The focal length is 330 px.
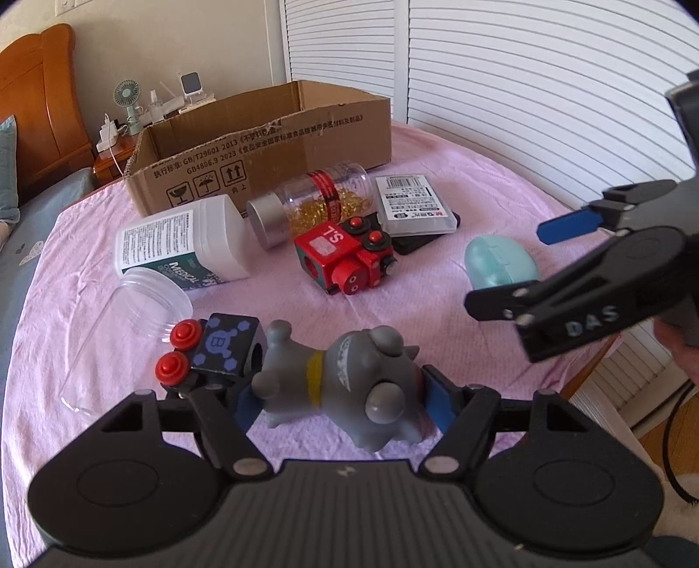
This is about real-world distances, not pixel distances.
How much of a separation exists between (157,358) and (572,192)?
0.590 m

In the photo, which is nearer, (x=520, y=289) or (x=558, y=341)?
(x=558, y=341)

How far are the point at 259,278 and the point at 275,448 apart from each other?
120mm

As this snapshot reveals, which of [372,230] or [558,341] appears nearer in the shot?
[558,341]

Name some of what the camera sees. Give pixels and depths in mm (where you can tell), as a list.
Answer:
- empty clear jar (126, 332)
- grey rubber dog toy (349, 384): 117 mm
- capsule jar (314, 201): 228 mm
- white medical bottle (183, 244): 169 mm
- red toy train (345, 258): 196 mm
- open cardboard box (262, 144): 245 mm

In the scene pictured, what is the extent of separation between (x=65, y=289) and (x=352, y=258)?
28.3cm

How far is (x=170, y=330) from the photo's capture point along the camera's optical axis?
166mm

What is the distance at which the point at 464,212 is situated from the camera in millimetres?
270

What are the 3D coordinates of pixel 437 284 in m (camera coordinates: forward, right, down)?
(0.209, 0.061, -0.006)

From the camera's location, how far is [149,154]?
33.4 cm

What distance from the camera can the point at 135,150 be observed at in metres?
0.271

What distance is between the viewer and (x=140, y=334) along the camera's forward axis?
193mm

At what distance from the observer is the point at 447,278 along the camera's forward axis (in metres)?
0.212

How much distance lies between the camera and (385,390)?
4.49 inches

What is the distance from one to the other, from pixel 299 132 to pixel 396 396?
233 mm

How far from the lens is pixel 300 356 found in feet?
0.415

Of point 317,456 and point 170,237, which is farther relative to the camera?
point 170,237

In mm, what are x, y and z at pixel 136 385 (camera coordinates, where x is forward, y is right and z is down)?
(166, -130, 57)
